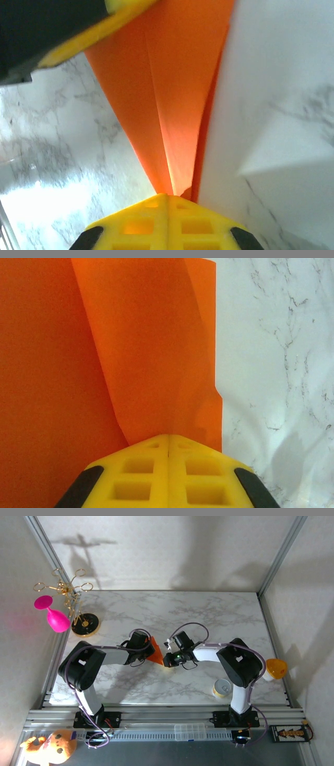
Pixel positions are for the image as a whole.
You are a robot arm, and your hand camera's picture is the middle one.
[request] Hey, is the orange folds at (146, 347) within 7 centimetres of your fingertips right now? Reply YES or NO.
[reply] YES
